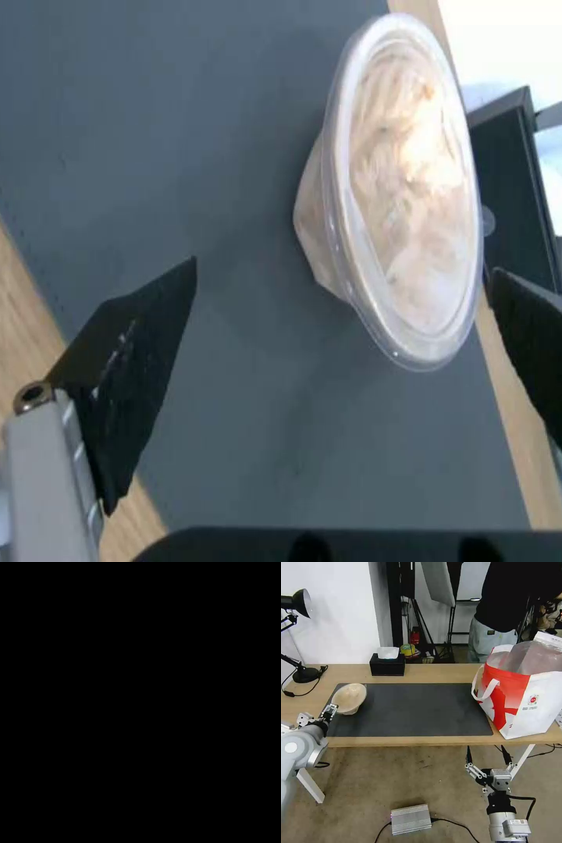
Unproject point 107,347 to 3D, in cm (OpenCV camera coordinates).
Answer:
(-3.9, 1.1, 8.8)

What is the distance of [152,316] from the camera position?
102 mm

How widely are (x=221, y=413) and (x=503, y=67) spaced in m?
0.581

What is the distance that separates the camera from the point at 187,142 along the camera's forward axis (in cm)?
18.6

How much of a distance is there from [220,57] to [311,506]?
192 millimetres

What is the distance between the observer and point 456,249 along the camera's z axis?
0.865 feet

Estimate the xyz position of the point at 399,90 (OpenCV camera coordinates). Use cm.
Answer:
(8.2, -9.9, 25.6)

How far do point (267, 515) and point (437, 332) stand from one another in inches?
4.59

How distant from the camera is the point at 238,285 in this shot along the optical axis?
19.6 centimetres

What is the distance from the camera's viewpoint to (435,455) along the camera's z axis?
0.321 m

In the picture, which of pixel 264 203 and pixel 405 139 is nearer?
pixel 264 203

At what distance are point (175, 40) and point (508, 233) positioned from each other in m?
0.440

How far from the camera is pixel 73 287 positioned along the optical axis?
0.472 feet

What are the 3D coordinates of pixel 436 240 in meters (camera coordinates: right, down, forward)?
(0.113, -0.022, 0.268)

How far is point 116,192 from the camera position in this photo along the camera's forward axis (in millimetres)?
160

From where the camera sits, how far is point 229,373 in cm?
18.5

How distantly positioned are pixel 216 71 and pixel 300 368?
0.429 ft

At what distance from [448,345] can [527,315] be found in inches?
4.41

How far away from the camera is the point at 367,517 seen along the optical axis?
0.799 feet

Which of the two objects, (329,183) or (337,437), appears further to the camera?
(337,437)

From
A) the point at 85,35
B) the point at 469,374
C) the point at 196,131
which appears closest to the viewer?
the point at 85,35

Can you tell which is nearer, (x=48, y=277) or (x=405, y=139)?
(x=48, y=277)

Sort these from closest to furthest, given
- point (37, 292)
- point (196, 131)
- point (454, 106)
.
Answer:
point (37, 292), point (196, 131), point (454, 106)
